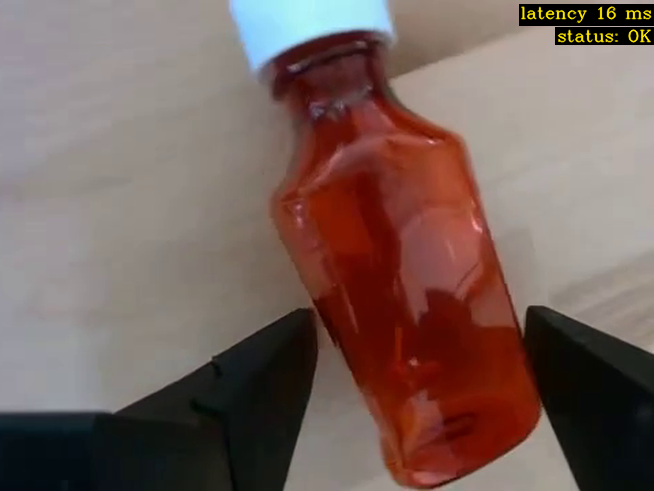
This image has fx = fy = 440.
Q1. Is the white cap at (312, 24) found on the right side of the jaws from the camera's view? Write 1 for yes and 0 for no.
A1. 0

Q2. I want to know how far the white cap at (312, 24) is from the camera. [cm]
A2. Approx. 8.0 cm.

